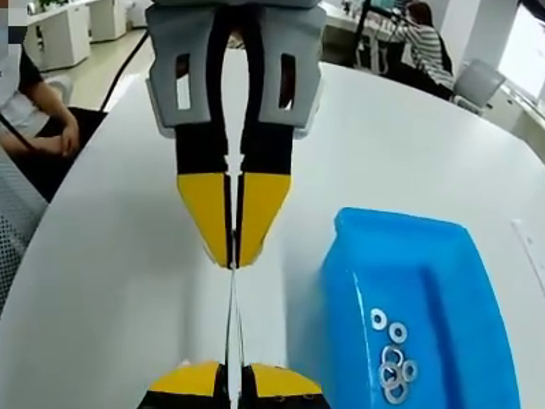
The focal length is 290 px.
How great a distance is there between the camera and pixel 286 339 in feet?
0.544

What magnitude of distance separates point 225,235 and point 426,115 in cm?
54.9

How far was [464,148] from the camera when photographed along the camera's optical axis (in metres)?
0.453

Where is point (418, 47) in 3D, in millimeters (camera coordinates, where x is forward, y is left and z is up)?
(1680, -1070, 1145)

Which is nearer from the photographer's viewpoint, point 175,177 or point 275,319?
point 275,319

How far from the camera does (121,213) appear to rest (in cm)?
21.0

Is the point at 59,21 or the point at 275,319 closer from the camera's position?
the point at 275,319

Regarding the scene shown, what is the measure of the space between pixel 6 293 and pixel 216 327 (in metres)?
0.183

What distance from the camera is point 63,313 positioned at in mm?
142

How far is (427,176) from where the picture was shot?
340 millimetres

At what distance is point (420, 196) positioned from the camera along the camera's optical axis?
0.304 m

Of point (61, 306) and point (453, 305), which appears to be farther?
point (453, 305)

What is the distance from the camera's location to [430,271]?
0.218 meters

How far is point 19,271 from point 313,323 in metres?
0.220

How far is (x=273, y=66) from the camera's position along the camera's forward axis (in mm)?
118

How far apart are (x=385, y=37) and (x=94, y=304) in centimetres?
225.0

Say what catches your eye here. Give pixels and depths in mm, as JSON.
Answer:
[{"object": "container", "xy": [442, 353], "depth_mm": 170}, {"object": "washers", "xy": [390, 358], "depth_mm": 162}]

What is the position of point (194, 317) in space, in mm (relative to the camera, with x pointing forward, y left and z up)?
(164, 48, -70)
